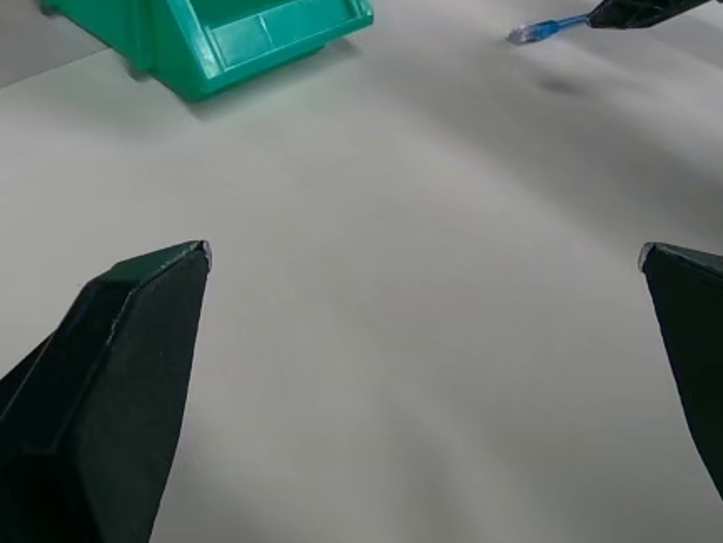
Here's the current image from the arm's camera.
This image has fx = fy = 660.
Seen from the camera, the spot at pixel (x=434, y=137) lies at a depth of 12.9 in.
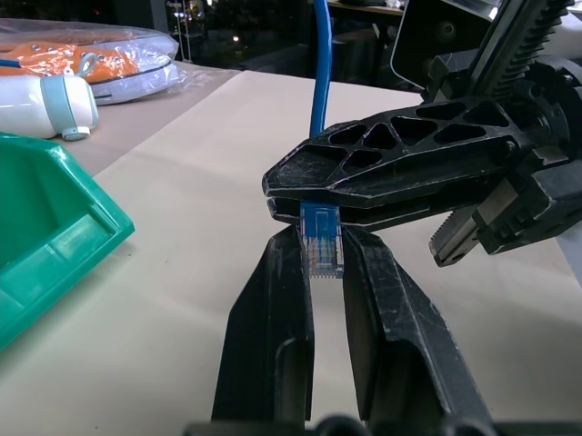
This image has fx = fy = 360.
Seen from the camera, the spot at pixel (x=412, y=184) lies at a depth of 4.0 in.
